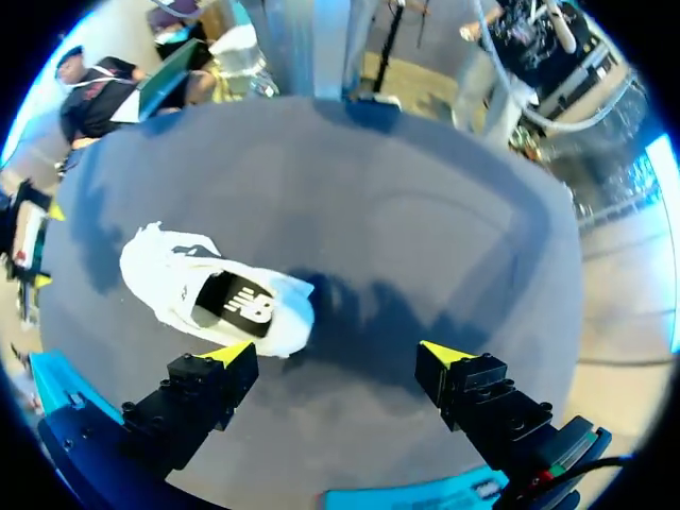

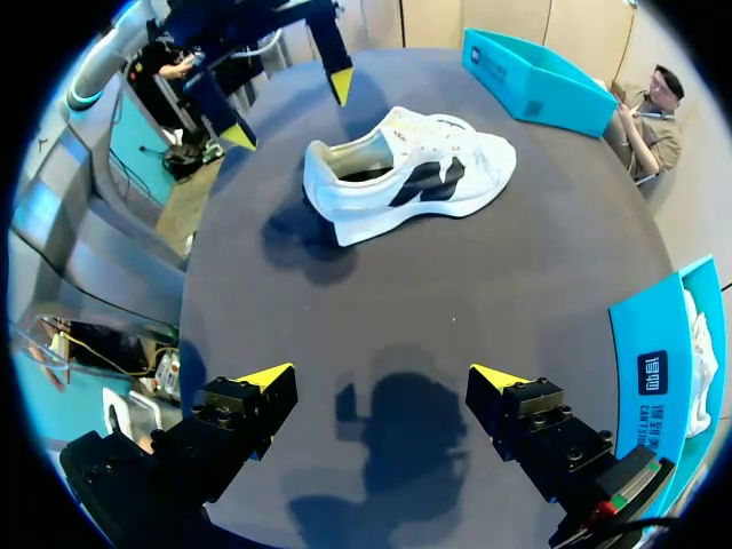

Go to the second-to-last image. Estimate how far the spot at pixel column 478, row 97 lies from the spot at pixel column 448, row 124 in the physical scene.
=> 1032 mm
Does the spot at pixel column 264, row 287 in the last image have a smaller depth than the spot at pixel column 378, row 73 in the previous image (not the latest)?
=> Yes
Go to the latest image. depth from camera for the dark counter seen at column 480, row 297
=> 256 mm
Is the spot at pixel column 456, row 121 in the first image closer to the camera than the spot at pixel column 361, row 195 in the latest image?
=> No
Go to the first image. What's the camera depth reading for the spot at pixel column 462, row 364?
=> 65 mm
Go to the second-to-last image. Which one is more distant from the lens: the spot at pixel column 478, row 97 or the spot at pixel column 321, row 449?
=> The spot at pixel column 478, row 97
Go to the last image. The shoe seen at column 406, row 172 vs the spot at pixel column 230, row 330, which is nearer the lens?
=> The shoe seen at column 406, row 172
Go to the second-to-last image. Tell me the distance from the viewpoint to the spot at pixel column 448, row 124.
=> 334 mm
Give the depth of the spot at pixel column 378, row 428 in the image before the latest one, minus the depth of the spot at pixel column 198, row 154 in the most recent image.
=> -1382 mm
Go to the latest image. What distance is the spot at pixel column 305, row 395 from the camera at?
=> 237 mm
